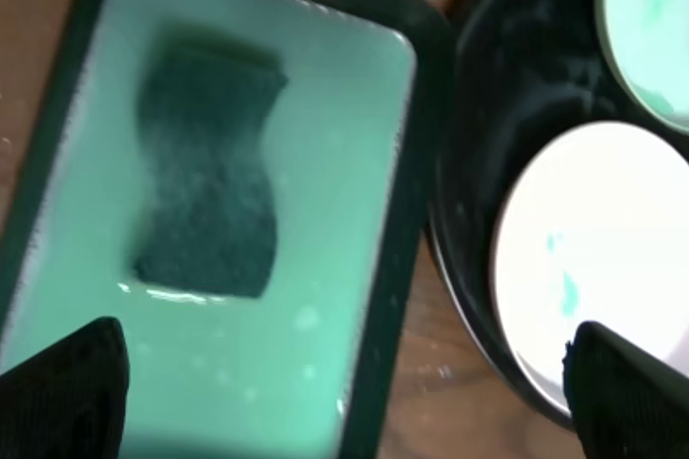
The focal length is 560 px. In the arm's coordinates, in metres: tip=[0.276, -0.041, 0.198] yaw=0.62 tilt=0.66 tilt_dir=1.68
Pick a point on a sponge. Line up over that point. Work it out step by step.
Sponge: at (212, 91)
Where the gripper would land: (205, 258)
Gap right in the image: about 0.000 m
Gap up in the image: about 0.085 m
Image right, in the arm's axes = (cos(yaw), sin(yaw)) = (cos(0.62), sin(0.62)) = (0.814, 0.581)
Image up, in the arm's axes = (-sin(yaw), cos(yaw)) = (-0.581, 0.814)
Move = gap right * image right + gap up * image up = 0.000 * (0.814, 0.581) + 0.085 * (-0.581, 0.814) = (-0.049, 0.069) m
Target = tip + move = (0.276, -0.041) + (-0.049, 0.069) = (0.227, 0.028) m
Length of the move = sqrt((-0.049)^2 + 0.069^2) = 0.085 m
Lined up before moving (within 0.02 m)? 0.085 >= 0.02, so no
